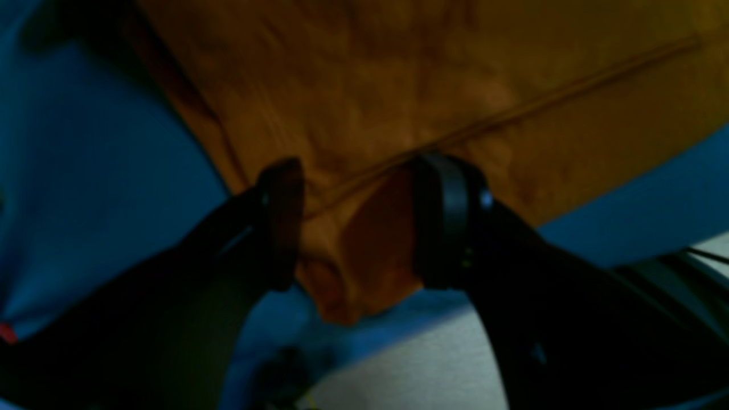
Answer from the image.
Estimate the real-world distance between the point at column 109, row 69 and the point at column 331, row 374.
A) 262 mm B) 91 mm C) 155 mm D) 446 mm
C)
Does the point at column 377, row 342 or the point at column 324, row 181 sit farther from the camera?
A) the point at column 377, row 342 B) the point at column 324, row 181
A)
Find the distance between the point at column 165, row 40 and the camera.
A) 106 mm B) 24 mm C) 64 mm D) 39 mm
A)
